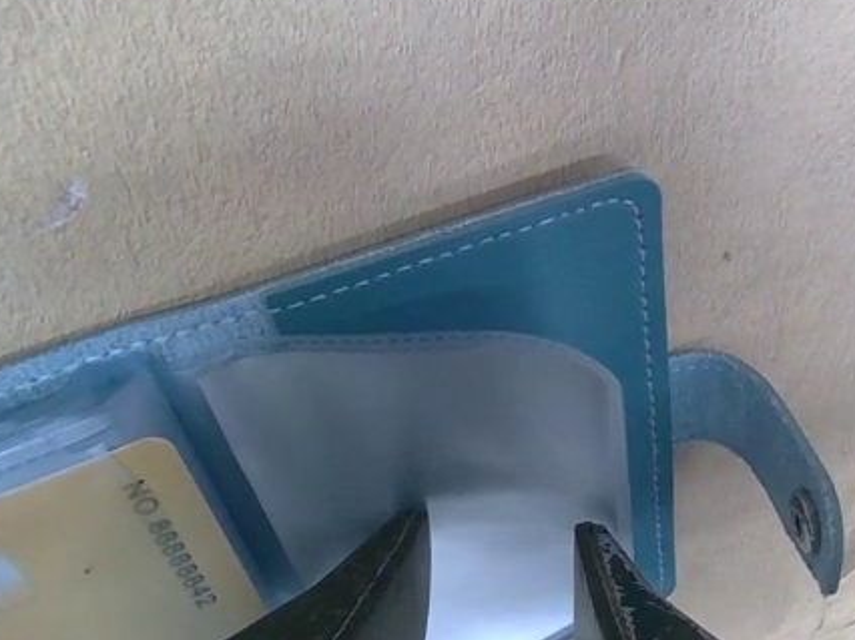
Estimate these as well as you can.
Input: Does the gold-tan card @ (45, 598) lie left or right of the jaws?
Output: left
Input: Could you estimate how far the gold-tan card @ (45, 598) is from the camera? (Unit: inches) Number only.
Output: 4.4
